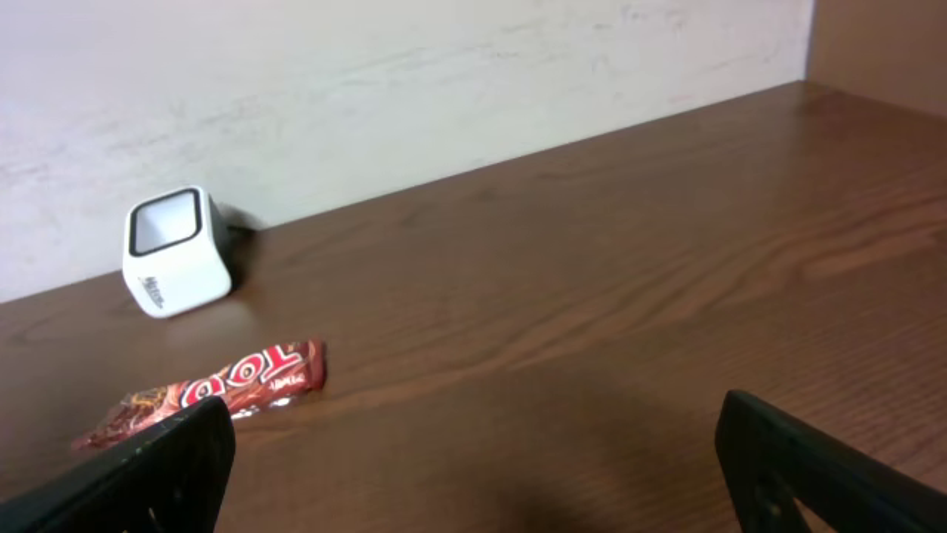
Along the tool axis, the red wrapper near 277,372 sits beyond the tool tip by 20.4 centimetres.
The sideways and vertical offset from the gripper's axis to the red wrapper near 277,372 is 13.7 centimetres left and 13.9 centimetres down.
